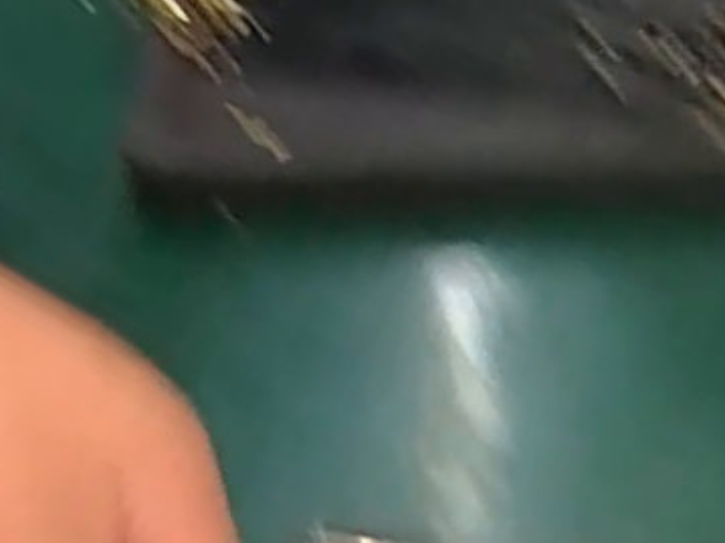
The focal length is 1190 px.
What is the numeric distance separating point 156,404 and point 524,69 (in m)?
0.174

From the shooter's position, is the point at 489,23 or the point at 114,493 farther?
the point at 489,23

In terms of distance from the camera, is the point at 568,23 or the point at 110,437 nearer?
the point at 110,437

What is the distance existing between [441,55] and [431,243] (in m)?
0.062

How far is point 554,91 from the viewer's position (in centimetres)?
35.0

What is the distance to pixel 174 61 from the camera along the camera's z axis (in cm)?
36.8

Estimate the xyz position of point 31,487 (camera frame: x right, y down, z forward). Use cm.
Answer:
(-5.6, 3.7, 21.2)

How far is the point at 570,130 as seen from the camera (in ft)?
1.116

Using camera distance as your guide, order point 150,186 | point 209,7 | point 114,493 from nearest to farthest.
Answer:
1. point 114,493
2. point 150,186
3. point 209,7

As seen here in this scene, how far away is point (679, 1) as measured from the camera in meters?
0.366

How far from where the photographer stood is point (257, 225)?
1.138ft

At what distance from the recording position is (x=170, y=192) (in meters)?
0.342

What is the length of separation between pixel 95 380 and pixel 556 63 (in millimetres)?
187

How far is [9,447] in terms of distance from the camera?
0.213 m

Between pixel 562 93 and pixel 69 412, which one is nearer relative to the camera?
pixel 69 412

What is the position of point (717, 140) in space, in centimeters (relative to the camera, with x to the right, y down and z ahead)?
(10.3, -3.8, 33.8)

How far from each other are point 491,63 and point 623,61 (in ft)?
0.132

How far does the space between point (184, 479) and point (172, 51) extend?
178mm

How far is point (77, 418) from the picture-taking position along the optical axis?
0.221 meters

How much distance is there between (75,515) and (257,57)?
189 mm

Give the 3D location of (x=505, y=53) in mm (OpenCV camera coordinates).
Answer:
(44, -67, 360)

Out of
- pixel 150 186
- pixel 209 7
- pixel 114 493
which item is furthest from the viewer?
pixel 209 7

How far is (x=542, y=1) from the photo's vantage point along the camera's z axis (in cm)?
36.9
